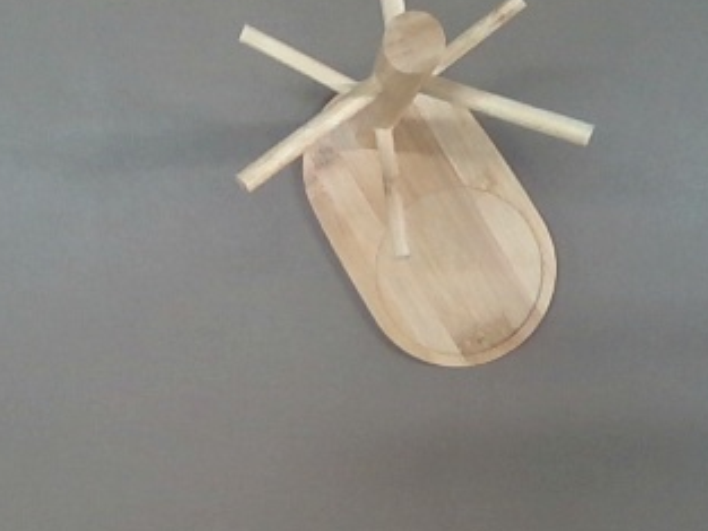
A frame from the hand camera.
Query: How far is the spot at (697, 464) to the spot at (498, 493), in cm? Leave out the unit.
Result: 15.0
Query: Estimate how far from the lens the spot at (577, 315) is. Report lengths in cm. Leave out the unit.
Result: 64.7
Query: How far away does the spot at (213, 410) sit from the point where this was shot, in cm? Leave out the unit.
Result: 63.5
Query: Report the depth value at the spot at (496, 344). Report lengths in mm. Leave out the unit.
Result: 635
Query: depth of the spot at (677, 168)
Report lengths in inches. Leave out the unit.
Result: 25.5
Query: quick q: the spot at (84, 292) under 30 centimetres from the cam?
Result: no
